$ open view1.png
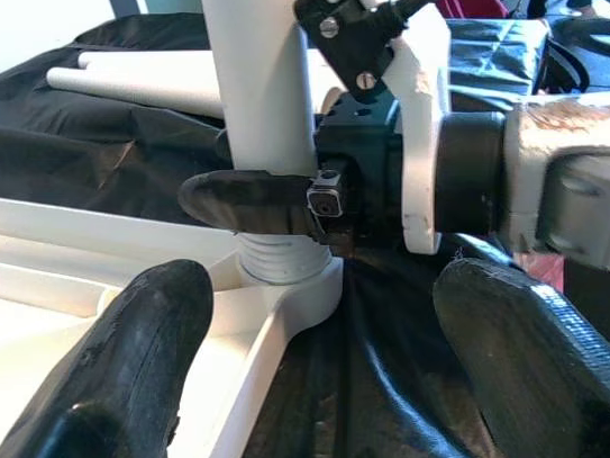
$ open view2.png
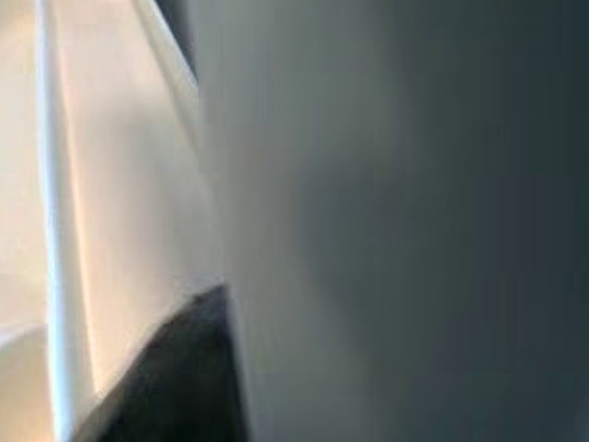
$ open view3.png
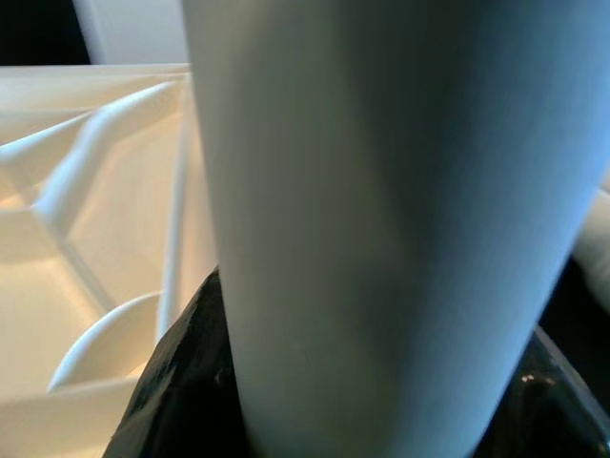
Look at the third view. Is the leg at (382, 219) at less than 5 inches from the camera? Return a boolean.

True

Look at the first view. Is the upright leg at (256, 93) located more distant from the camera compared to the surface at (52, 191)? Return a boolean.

False

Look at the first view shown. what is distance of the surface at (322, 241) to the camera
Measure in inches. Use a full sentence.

In camera coordinates, the surface at (322, 241) has a depth of 7.3 inches.

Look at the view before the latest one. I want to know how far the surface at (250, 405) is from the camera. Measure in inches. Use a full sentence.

The range from the camera to the surface at (250, 405) is 2.6 inches.

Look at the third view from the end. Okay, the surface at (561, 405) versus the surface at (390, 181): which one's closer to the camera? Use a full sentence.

For the surface at (561, 405) versus the surface at (390, 181), closer to the camera is the surface at (561, 405).

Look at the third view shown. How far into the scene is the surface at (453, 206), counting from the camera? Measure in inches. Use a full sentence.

The surface at (453, 206) lies at roughly 1.8 inches from the camera.

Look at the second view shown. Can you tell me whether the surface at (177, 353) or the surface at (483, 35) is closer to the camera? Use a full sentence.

Weighing the surface at (177, 353) against the surface at (483, 35) for camera distance, the nearer is the surface at (483, 35).

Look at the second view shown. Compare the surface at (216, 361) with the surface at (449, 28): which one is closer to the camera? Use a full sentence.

Of the surface at (216, 361) and the surface at (449, 28), the one in front from the camera's view is the surface at (449, 28).

